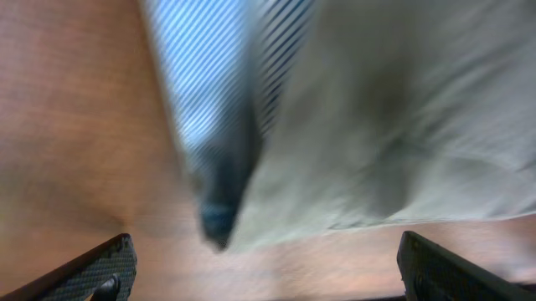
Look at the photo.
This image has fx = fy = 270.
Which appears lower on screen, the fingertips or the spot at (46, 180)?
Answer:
The fingertips.
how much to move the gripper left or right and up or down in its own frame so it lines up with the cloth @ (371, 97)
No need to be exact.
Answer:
Right by 0.03 m, up by 0.05 m.
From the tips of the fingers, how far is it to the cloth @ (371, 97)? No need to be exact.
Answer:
0.06 m.
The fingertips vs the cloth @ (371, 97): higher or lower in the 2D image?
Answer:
Lower.
